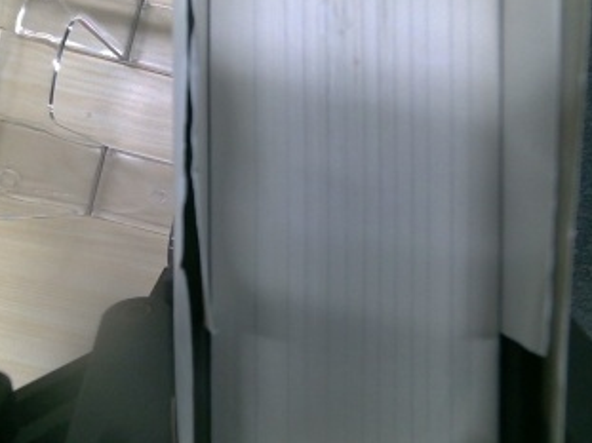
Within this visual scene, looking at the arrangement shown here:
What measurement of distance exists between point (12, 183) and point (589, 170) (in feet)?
3.737

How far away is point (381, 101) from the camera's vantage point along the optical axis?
0.225ft

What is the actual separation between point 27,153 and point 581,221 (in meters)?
1.123

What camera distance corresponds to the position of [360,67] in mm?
68

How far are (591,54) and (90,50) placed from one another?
3.646 feet

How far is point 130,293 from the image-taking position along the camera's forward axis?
26.9cm

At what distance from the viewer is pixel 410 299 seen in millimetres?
70

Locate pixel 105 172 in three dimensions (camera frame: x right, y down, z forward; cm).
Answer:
(-12.4, -3.2, 26.2)

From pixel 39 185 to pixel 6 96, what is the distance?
0.199 ft

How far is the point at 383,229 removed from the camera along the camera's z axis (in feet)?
0.227

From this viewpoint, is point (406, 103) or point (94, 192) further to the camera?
point (94, 192)

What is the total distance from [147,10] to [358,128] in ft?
0.810

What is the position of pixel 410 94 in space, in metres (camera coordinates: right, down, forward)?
(0.019, -0.021, 0.069)

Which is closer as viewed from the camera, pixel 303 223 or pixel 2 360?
pixel 303 223

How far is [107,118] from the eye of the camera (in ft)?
0.853

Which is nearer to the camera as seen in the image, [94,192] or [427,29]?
[427,29]

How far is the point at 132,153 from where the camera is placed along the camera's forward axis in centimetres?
26.2

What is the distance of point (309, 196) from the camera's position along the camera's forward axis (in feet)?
0.225

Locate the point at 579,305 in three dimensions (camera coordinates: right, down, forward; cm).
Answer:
(67.1, 19.9, 101.4)

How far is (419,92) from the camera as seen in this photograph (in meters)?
0.069
